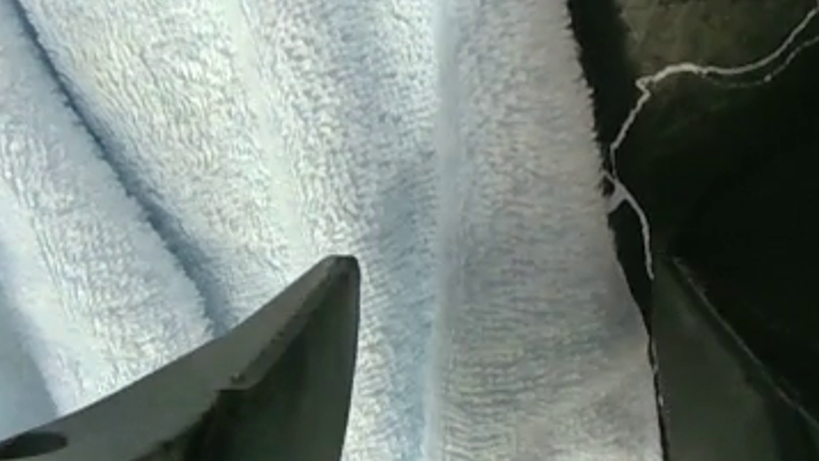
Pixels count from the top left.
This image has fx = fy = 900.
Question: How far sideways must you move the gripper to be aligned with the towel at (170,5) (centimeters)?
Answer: Left by 6.2 centimeters.

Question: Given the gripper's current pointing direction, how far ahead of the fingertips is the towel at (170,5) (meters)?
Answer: 0.049 meters.

